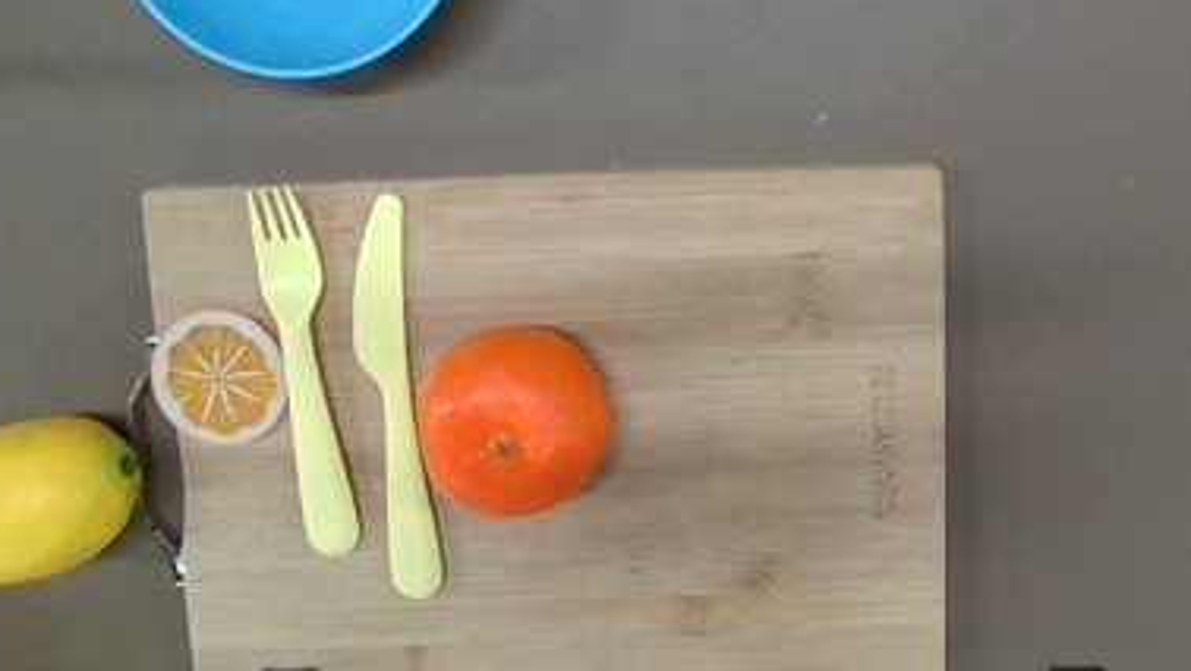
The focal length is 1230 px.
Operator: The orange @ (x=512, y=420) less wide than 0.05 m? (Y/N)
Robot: N
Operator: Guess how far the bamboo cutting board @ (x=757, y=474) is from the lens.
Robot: The camera is 0.524 m from the bamboo cutting board @ (x=757, y=474).
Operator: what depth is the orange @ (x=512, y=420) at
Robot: Maybe 0.458 m.
